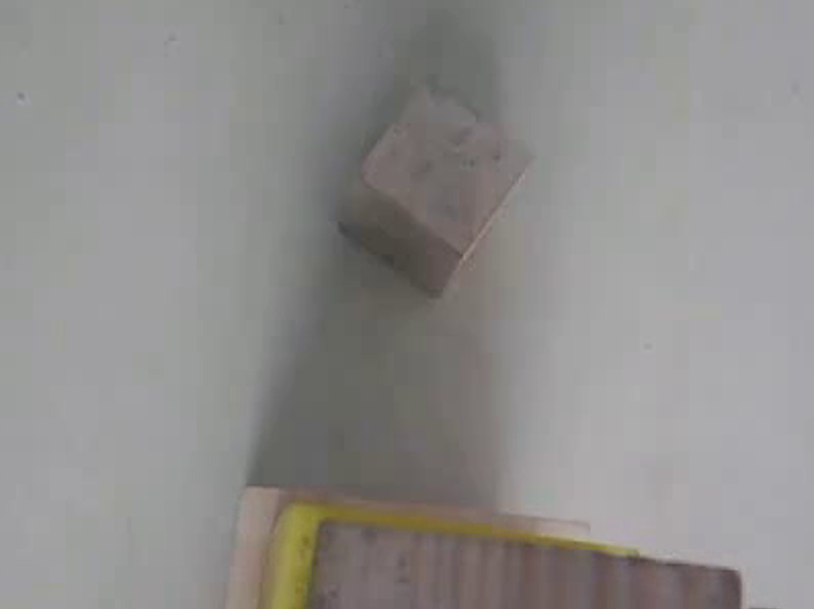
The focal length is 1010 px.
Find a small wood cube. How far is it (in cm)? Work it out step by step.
Position in the image: (425, 195)
Opposite edges: (382, 257), (478, 118)
Span in pixels = sqrt((478 - 382)**2 + (257 - 118)**2) = 169 px
True span ~ 5.2 cm
Distance = focal length * true span / span in pixels = 1010 * 5.2 / 169 = 31.1 cm
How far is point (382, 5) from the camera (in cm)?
34.8
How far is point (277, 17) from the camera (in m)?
0.337
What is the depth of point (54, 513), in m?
0.287
